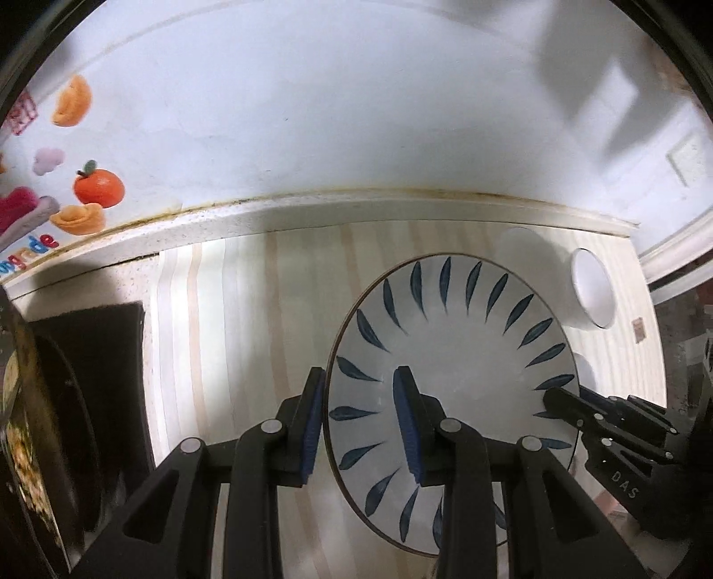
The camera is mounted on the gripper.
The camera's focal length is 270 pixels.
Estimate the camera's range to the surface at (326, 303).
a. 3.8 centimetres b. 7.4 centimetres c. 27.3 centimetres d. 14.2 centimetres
c
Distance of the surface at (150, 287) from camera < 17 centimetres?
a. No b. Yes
a
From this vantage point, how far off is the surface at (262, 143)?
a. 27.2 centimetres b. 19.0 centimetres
b
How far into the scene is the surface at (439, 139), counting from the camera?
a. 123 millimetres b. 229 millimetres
b
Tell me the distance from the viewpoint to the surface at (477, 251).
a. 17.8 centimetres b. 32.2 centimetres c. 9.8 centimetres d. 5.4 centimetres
b
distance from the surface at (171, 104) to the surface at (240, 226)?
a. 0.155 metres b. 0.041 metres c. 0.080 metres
a
